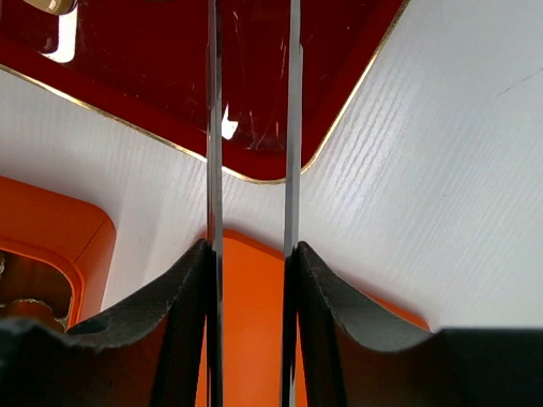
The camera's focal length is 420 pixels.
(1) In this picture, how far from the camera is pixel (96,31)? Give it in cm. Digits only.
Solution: 20.9
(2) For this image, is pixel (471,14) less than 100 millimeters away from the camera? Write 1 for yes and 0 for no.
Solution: 0
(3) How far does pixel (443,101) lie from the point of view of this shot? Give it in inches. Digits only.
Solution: 8.9
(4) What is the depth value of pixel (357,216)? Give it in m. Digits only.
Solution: 0.260
